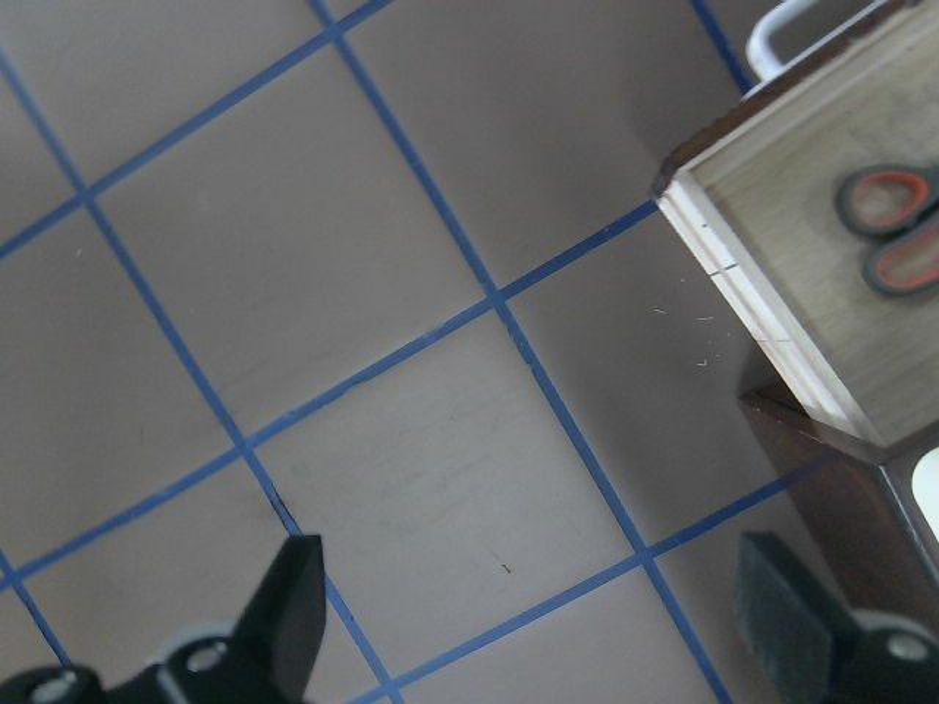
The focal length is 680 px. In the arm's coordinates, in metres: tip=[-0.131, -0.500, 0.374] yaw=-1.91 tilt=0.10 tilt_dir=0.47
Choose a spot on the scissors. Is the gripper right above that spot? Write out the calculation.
Scissors: at (888, 201)
Where the gripper would land: (524, 409)
Error right in the picture ~ 0.214 m
Error up in the picture ~ 0.137 m
Picture right, in the arm's axes = (cos(yaw), sin(yaw)) = (cos(-1.91), sin(-1.91)) = (-0.333, -0.943)
Picture up, in the arm's axes = (-sin(yaw), cos(yaw)) = (0.943, -0.333)
Move = error right * picture right + error up * picture up = 0.214 * (-0.333, -0.943) + 0.137 * (0.943, -0.333) = (0.058, -0.247) m
Target = tip + move = (-0.131, -0.500) + (0.058, -0.247) = (-0.073, -0.747) m
Distance to move = sqrt(0.058**2 + (-0.247)**2) = 0.254 m
Lined up (within 0.02 m)? 0.254 >= 0.02, so no
